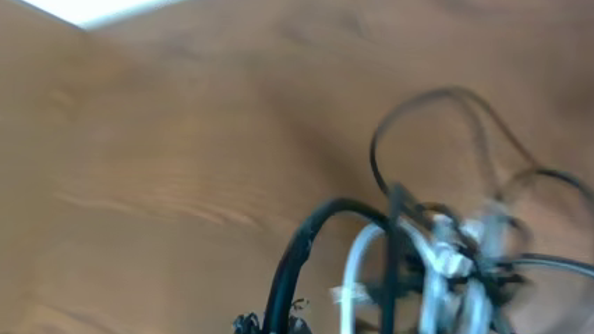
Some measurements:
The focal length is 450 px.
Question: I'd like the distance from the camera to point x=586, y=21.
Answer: 40.7 cm

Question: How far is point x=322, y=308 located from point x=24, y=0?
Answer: 76.6 cm

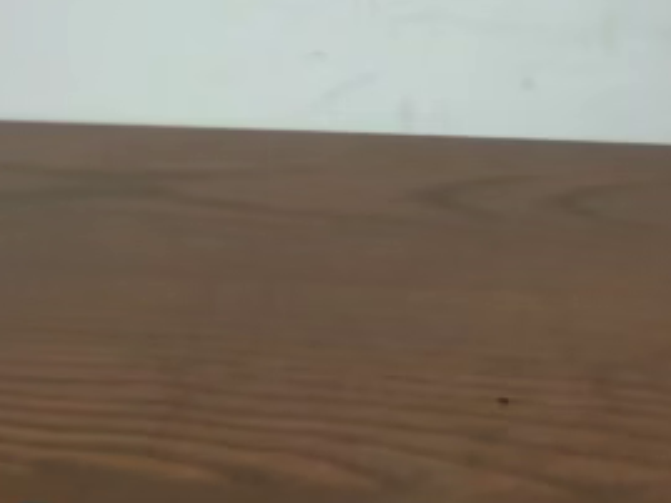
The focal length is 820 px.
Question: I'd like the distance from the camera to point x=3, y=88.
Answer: 66.4 cm

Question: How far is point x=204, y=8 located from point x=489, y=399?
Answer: 37.5 cm

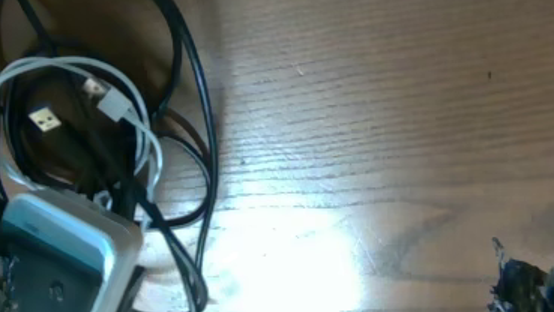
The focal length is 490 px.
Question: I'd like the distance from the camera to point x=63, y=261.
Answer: 14.7 cm

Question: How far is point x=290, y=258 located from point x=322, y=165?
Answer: 6.7 cm

